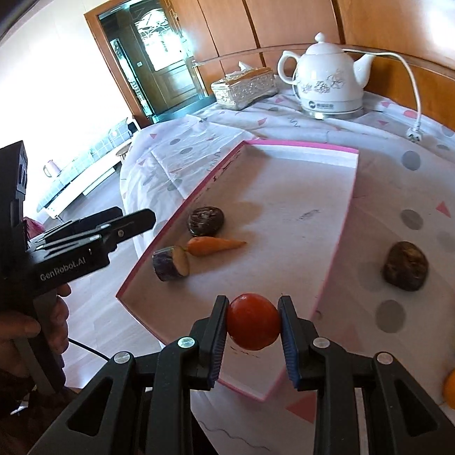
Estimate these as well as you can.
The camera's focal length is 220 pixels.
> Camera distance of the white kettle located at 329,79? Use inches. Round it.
~12 in
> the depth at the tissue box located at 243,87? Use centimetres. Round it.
~49 cm
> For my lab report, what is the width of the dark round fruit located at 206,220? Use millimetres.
~43 mm
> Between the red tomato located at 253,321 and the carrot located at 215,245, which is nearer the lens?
the red tomato
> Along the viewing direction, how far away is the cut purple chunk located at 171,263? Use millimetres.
~198 mm
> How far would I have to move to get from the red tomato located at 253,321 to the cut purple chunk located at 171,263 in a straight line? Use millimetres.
~128 mm
